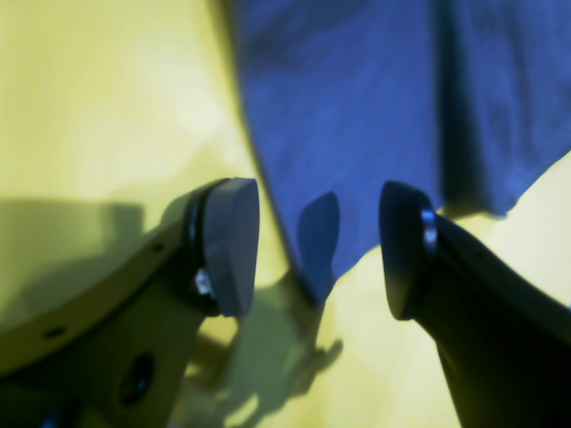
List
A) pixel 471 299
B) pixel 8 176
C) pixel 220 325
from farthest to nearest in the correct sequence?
pixel 220 325
pixel 8 176
pixel 471 299

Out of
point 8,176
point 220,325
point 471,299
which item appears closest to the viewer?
point 471,299

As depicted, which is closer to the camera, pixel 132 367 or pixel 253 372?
pixel 132 367

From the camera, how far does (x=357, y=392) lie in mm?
180

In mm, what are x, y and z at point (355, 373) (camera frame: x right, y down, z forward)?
(39, 88, 176)

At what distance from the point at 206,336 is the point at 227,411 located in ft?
0.13

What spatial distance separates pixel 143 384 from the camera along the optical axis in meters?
0.07

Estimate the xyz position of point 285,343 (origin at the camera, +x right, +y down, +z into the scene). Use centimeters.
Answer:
(0.1, 5.8, 14.5)

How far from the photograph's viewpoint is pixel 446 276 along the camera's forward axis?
0.245 feet

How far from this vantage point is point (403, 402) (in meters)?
0.21

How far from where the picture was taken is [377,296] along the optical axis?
0.17 meters

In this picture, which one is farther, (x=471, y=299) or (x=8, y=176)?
(x=8, y=176)

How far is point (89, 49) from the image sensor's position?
93 mm

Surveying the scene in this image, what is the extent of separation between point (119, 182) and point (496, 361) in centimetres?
10.8

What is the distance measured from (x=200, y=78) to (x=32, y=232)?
0.215ft

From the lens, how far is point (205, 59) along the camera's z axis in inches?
4.20

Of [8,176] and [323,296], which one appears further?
[323,296]

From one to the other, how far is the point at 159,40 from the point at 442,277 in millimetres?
103

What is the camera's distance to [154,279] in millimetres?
72

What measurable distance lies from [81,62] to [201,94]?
0.105ft

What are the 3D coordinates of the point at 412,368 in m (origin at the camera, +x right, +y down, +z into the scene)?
(0.083, 0.101, 0.206)

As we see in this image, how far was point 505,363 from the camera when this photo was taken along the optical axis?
0.06 meters

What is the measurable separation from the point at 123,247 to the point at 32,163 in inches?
1.29
